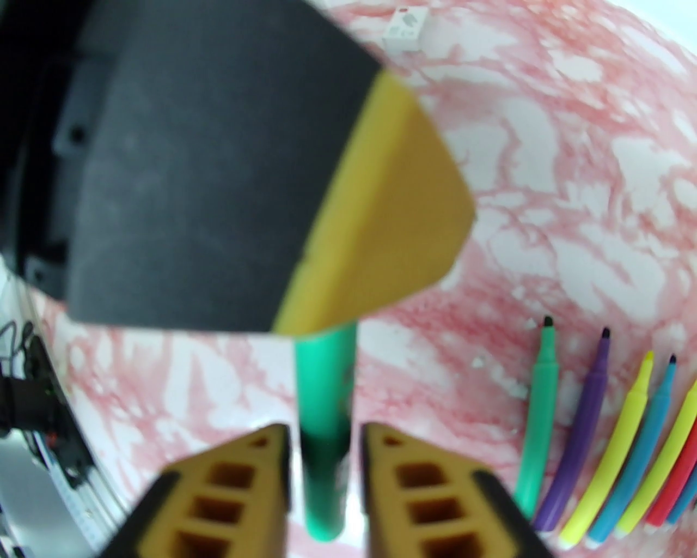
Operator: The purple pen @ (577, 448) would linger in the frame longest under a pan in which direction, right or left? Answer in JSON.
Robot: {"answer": "right"}
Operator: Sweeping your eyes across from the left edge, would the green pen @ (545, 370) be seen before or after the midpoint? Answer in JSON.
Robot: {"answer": "after"}
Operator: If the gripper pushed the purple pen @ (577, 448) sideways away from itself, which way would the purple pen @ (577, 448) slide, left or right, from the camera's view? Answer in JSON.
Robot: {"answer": "right"}
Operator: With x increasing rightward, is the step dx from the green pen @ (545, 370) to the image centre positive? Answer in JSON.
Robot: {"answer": "no"}
